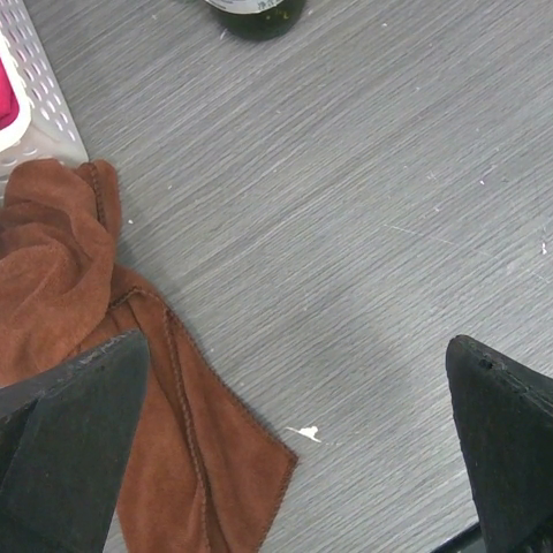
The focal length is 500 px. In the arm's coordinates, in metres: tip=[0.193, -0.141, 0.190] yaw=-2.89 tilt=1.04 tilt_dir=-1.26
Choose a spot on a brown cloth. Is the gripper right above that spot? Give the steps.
Brown cloth: at (7, 293)
Where the gripper would land: (328, 351)
Gap right in the image ≈ -0.180 m
Gap up in the image ≈ 0.032 m
Image right, in the arm's axes = (cos(yaw), sin(yaw)) = (cos(-2.89), sin(-2.89)) = (-0.969, -0.249)
Image up, in the arm's axes = (-sin(yaw), cos(yaw)) = (0.249, -0.969)
Move = gap right × image right + gap up × image up = -0.180 × (-0.969, -0.249) + 0.032 × (0.249, -0.969) = (0.182, 0.014) m
Target = tip + move = (0.193, -0.141) + (0.182, 0.014) = (0.375, -0.127) m
Distance to move = √(0.182² + 0.014²) = 0.183 m
Lined up (within 0.02 m)? 0.183 ≥ 0.02, so no
